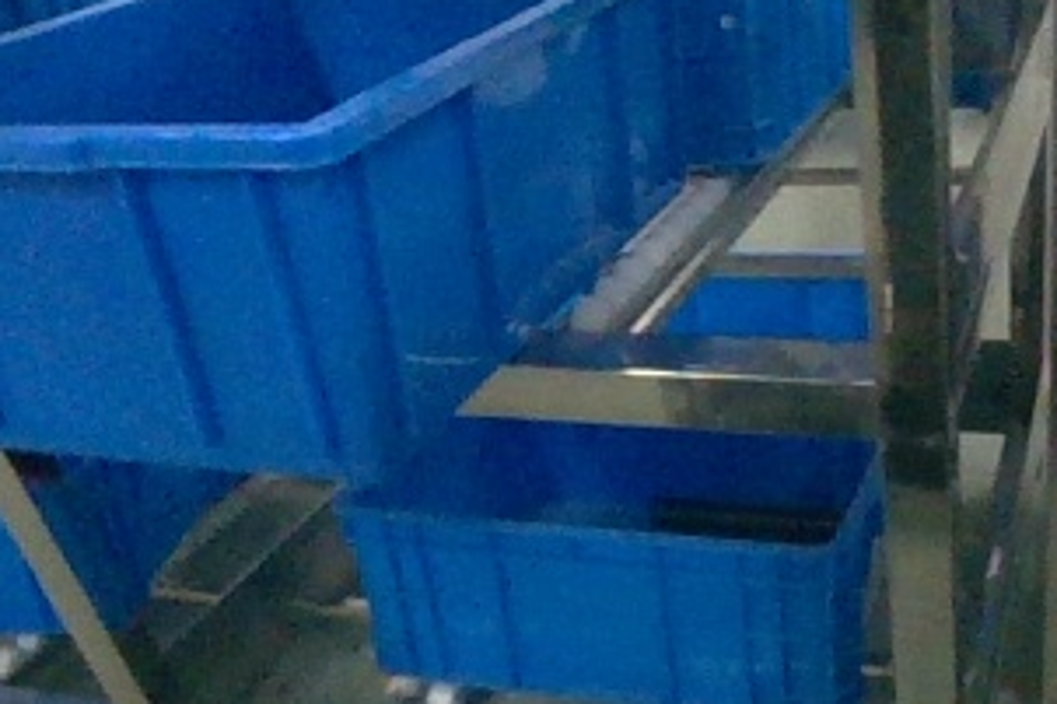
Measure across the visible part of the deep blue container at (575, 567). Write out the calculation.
Real size ≈ 40.8 cm
Opposite edges: (359, 553), (865, 587)
Apparent size = √((865 − 359)² + (587 − 553)²) = 507 px
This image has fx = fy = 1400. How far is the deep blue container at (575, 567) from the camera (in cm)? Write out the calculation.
Distance = focal length × real size / apparent size = 1400 × 40.8 / 507 = 112.7 cm
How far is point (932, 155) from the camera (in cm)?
63.5
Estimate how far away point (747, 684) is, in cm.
108.9
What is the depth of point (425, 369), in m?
0.665
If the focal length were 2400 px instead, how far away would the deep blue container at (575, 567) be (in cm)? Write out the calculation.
Distance = focal length × real size / apparent size = 2400 × 40.8 / 507 = 193.1 cm
